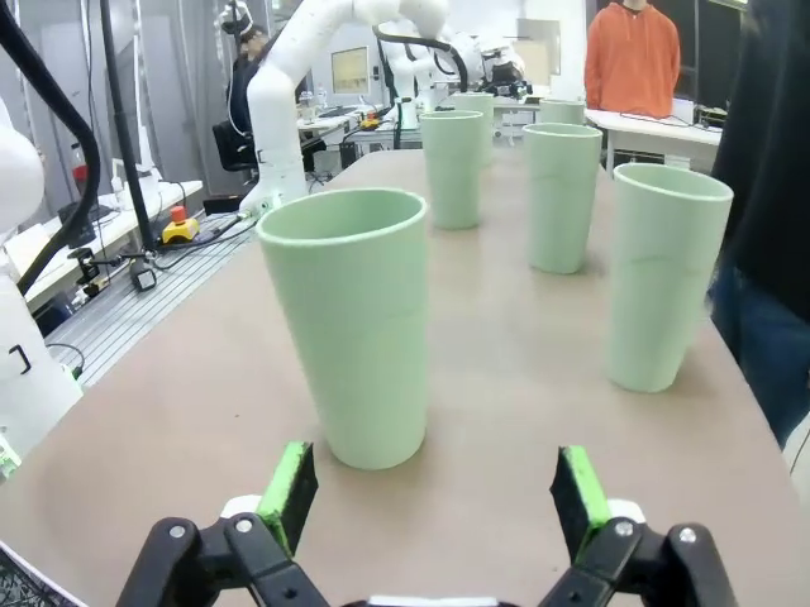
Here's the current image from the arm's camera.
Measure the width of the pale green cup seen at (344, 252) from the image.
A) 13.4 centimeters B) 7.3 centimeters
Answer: B
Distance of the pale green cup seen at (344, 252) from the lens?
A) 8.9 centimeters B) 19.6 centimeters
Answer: B
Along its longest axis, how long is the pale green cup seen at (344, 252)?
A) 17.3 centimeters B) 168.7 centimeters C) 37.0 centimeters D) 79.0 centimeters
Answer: A
